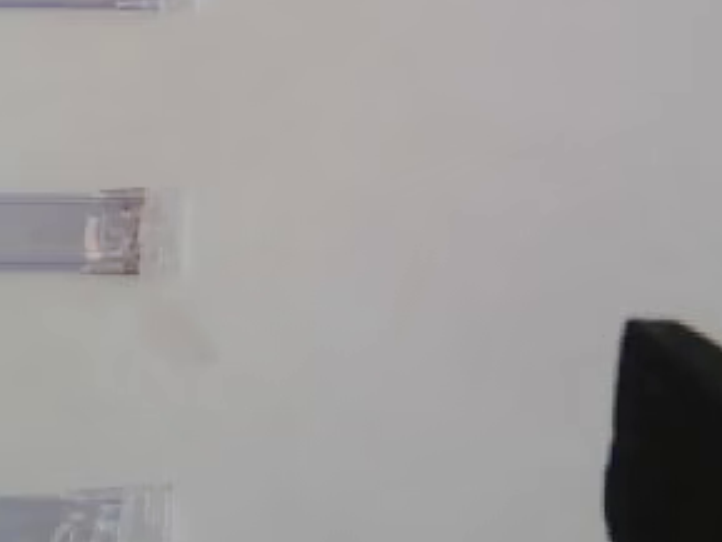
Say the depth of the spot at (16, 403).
16.3 inches
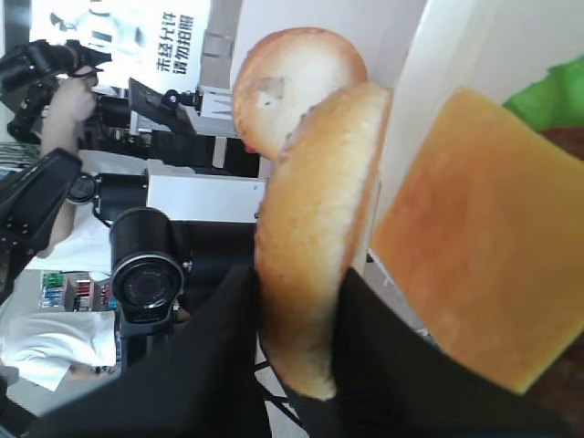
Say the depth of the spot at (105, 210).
36.4 inches
